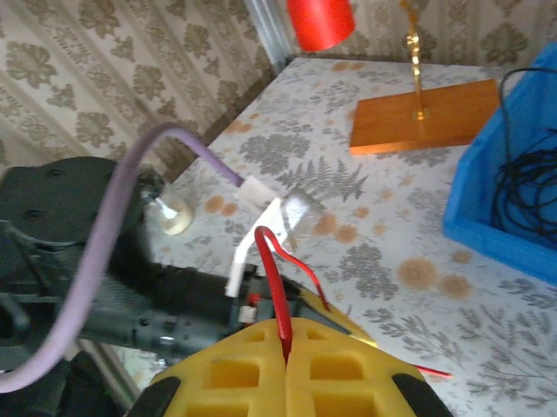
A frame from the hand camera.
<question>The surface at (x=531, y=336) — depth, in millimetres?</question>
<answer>It's 315 millimetres away.</answer>
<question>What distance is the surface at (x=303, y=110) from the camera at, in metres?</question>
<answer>Estimated at 0.680 metres.</answer>
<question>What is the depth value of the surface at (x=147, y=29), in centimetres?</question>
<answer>That's 64.0 centimetres.</answer>
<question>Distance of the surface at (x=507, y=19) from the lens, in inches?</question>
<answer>The depth is 20.2 inches.</answer>
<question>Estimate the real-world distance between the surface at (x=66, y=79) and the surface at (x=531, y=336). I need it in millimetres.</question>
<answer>About 738 millimetres apart.</answer>
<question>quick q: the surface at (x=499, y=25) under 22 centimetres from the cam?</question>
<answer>No.</answer>
